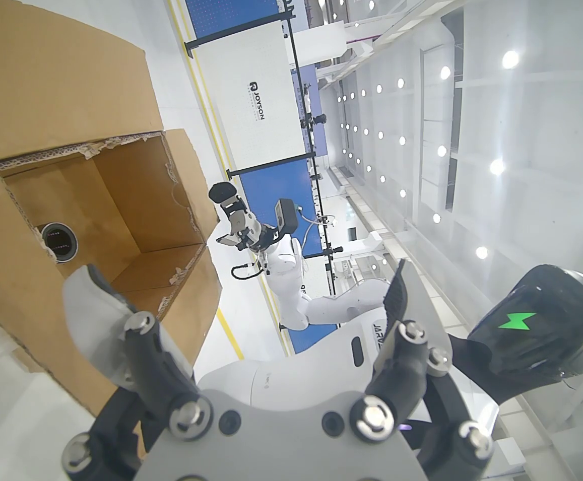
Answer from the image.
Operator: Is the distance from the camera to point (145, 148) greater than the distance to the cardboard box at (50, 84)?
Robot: Yes
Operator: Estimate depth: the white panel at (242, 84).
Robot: 2.66 metres
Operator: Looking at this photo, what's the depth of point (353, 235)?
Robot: 7.64 metres
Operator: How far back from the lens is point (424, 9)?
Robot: 4.20 metres
